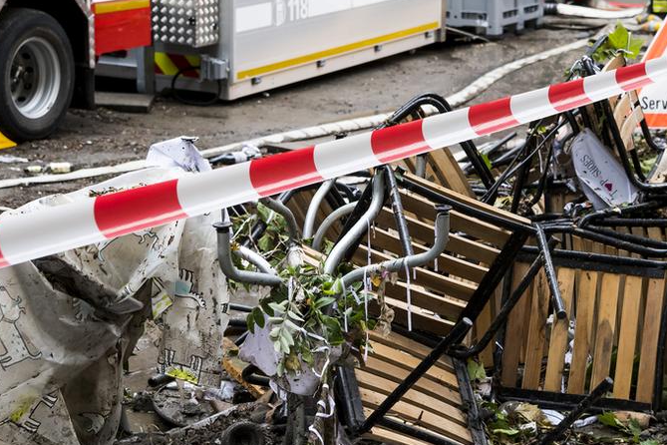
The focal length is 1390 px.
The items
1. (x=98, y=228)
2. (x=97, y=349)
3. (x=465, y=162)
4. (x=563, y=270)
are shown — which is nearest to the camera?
(x=98, y=228)

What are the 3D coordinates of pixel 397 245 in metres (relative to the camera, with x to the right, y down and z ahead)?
(0.23, 0.08, 4.92)

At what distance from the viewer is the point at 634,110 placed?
264 inches

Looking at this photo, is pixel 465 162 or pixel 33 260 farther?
pixel 465 162

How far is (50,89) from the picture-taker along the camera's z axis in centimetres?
1003

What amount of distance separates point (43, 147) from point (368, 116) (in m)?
2.61

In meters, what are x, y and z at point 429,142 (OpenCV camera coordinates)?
(0.32, -0.27, 4.59)

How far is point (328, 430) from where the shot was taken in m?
4.13

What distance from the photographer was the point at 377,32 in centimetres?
1309

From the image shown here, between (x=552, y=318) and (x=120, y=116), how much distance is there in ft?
21.6

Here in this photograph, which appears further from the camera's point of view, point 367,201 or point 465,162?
point 465,162

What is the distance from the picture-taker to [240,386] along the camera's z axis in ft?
16.9

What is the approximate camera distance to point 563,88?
552 cm

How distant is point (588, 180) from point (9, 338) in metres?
2.69

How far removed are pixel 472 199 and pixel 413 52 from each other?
30.3ft

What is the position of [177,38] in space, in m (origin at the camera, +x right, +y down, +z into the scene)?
(-1.21, -1.43, 10.95)

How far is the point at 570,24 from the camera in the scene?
602 inches

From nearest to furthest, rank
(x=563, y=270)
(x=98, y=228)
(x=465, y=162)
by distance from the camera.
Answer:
(x=98, y=228) < (x=563, y=270) < (x=465, y=162)

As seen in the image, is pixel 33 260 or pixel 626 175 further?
pixel 626 175

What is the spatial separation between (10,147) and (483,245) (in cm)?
552

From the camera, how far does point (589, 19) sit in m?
15.5

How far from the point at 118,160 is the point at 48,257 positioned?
5.61 metres

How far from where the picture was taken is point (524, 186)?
20.0 ft
